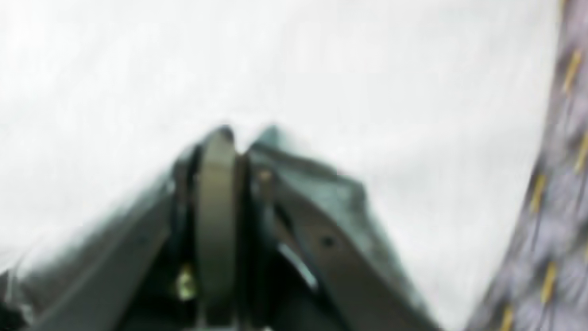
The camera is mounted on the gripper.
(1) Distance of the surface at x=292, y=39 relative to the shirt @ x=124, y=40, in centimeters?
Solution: around 10.5cm
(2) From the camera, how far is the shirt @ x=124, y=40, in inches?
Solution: around 10.6in
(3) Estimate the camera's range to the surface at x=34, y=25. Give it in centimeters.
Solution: around 28.0cm
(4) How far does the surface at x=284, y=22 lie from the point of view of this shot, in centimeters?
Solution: around 25.9cm
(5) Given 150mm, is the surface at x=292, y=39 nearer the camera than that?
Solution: nope
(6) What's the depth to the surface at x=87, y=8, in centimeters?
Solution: around 27.9cm
